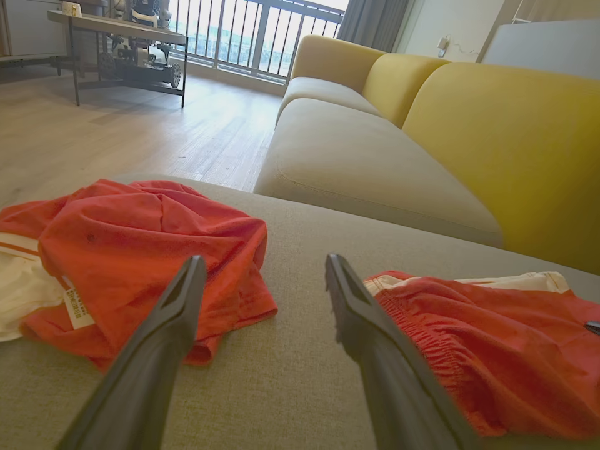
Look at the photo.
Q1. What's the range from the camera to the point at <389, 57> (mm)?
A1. Depth: 2323 mm.

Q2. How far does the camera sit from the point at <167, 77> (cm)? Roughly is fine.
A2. 260 cm, roughly.

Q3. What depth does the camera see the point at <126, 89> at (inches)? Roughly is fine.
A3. 89 in or so.

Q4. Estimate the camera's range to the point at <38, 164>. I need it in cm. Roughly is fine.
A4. 108 cm from the camera.

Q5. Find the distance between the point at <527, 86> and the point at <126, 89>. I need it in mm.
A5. Somewhere around 2489 mm.

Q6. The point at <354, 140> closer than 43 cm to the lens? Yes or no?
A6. No.

